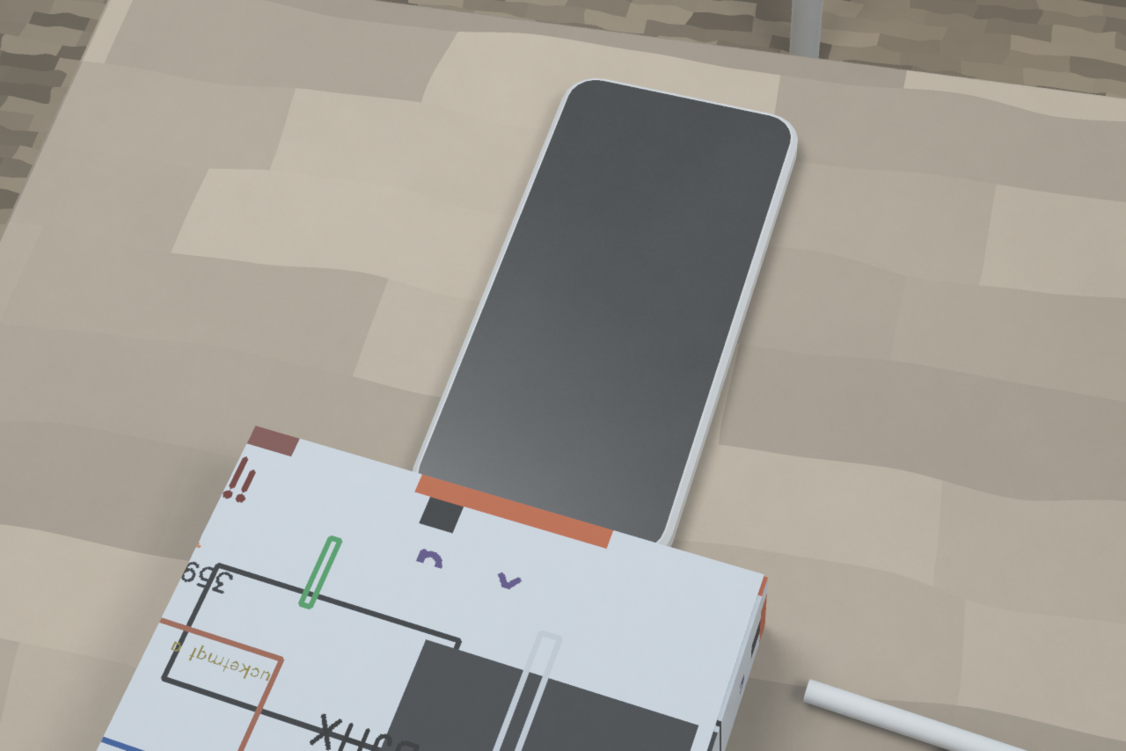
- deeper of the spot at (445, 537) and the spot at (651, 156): the spot at (651, 156)
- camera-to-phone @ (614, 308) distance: 499 millimeters
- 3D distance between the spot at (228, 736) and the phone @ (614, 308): 158 millimeters
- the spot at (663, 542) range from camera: 464 millimeters
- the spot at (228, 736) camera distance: 421 millimeters
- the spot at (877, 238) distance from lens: 514 millimeters
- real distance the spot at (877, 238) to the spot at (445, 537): 159 millimeters
